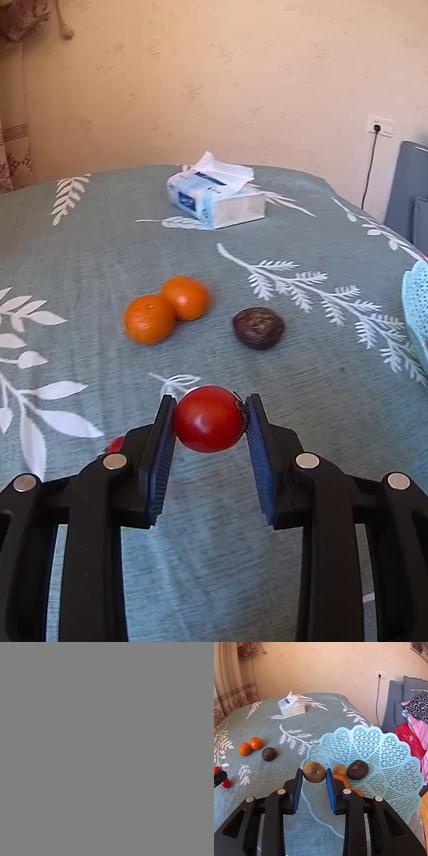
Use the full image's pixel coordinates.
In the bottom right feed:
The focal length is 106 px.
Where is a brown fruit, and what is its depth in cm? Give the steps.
Position in the image: (314, 772)
Opposite edges: (302, 772), (325, 772)
Apparent span = 325 - 302 = 23 px
True span ≈ 2.5 cm
Depth = focal length × true span / apparent span = 106 × 2.5 / 23 = 11.5 cm
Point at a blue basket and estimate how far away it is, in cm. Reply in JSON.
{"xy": [391, 749], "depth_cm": 18.0}
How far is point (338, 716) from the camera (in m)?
0.368
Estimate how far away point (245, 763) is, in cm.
23.9
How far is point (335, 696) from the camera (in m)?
0.513
